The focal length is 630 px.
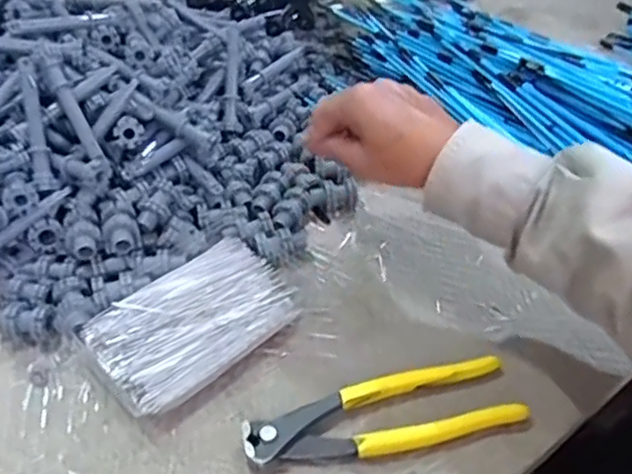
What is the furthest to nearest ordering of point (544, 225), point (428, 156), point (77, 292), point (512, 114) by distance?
point (512, 114) → point (77, 292) → point (428, 156) → point (544, 225)

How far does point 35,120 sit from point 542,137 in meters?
0.39

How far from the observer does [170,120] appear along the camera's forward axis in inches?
19.66

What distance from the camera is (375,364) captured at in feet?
1.33

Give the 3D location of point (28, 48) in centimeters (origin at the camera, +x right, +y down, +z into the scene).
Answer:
(-21.8, -14.2, 48.4)

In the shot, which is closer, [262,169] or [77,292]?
[77,292]

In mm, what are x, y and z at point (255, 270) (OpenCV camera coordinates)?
(-43, 23, 442)

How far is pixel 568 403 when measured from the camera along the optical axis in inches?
15.13

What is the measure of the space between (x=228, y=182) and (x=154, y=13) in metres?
0.16

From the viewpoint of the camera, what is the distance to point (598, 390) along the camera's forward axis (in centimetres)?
39.7

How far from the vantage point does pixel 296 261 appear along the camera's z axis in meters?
0.46

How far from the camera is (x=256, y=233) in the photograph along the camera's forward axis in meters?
0.46

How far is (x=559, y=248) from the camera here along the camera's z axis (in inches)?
13.18

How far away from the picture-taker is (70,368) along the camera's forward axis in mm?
403

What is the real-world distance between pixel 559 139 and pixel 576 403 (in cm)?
22.1

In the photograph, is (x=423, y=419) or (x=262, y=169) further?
(x=262, y=169)

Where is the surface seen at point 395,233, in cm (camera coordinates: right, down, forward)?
(6.3, -0.3, 49.6)

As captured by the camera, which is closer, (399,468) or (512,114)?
(399,468)

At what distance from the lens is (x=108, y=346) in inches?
15.28

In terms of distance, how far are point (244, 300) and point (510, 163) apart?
19.2 centimetres

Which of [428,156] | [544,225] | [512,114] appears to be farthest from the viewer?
[512,114]

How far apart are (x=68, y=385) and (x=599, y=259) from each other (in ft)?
1.05

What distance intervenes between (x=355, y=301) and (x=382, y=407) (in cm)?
8.8
